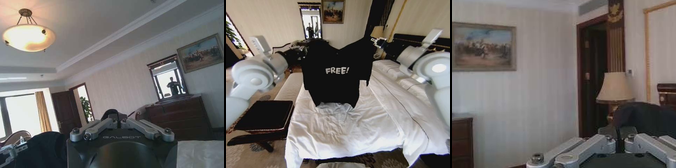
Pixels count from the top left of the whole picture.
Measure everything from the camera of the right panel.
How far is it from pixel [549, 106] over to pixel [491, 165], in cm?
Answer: Roughly 106.5cm.
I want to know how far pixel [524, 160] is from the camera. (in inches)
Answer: Roughly 143.9in.
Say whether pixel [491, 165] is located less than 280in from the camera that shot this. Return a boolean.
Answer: True
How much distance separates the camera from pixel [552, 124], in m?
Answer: Roughly 3.842m.
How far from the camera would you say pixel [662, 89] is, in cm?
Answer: Roughly 238.1cm.
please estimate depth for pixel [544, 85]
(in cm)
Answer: Roughly 379.2cm.
